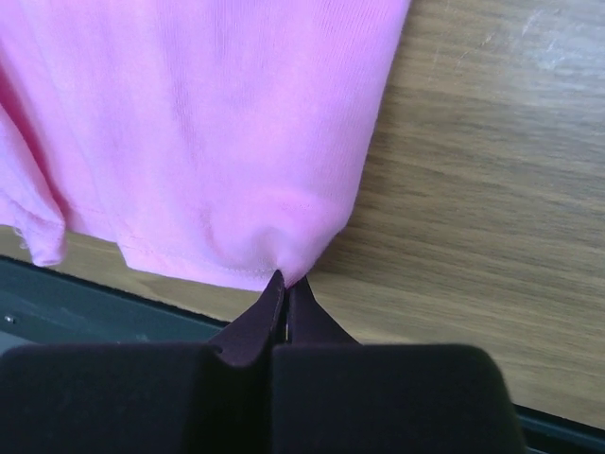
Seen from the camera, the surface at 547,174 lies at a depth of 9.7 centimeters.
Seen from the camera, the surface at 211,303 lies at a depth of 19.6 centimeters.
A string stretched from the surface at 239,26 to the surface at 330,226 would measure 6.1 centimeters.
Depth comparison of the surface at 289,89 and the surface at 268,228: the farther is the surface at 268,228.
The range from the camera to the surface at 330,226 is 11.9 centimeters.
Measured from the camera, the surface at 239,26 is 9.0 centimeters away.
The picture puts the surface at 422,201 at a depth of 11.4 centimeters.
